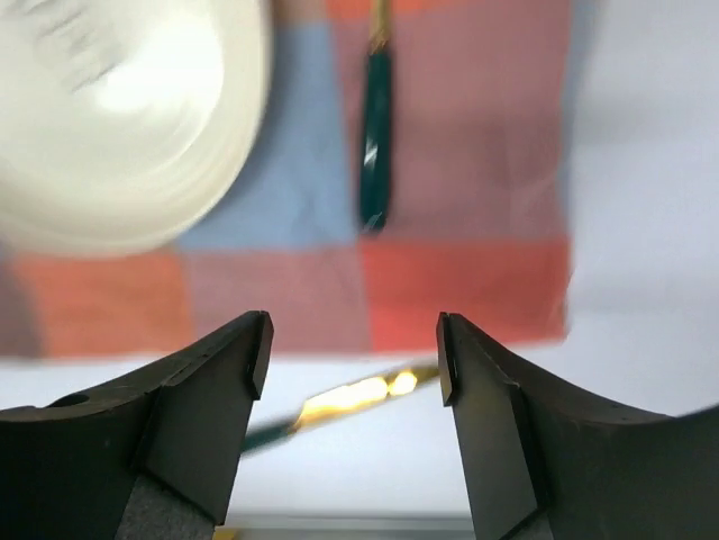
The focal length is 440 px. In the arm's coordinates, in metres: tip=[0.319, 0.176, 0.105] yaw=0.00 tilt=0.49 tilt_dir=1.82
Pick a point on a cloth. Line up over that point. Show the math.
Cloth: pixel (473, 242)
Where the gripper would land: (381, 239)
Offset right in the image ≈ 0.046 m
Offset up in the image ≈ 0.001 m
Image right, in the arm's axes = (cos(yaw), sin(yaw)) = (cos(0.00), sin(0.00)) = (1.000, 0.000)
Image up, in the arm's axes = (-sin(yaw), cos(yaw)) = (0.000, 1.000)
Move = offset right × image right + offset up × image up = 0.046 × (1.000, 0.000) + 0.001 × (0.000, 1.000) = (0.046, 0.001) m
Target = tip + move = (0.319, 0.176) + (0.046, 0.001) = (0.365, 0.177) m
Distance to move = √(0.046² + 0.001²) = 0.046 m
Lined up before moving (within 0.02 m)? 0.046 ≥ 0.02, so no
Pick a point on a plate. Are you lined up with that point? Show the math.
Plate: pixel (133, 100)
Where the gripper would land: (381, 239)
Offset right in the image ≈ -0.120 m
Offset up in the image ≈ 0.067 m
Image right, in the arm's axes = (cos(yaw), sin(yaw)) = (cos(0.00), sin(0.00)) = (1.000, 0.000)
Image up, in the arm's axes = (-sin(yaw), cos(yaw)) = (0.000, 1.000)
Move = offset right × image right + offset up × image up = -0.120 × (1.000, 0.000) + 0.067 × (0.000, 1.000) = (-0.120, 0.067) m
Target = tip + move = (0.319, 0.176) + (-0.120, 0.067) = (0.199, 0.243) m
Distance to move = √((-0.120)² + 0.067²) = 0.137 m
Lined up (within 0.02 m)? 0.137 ≥ 0.02, so no
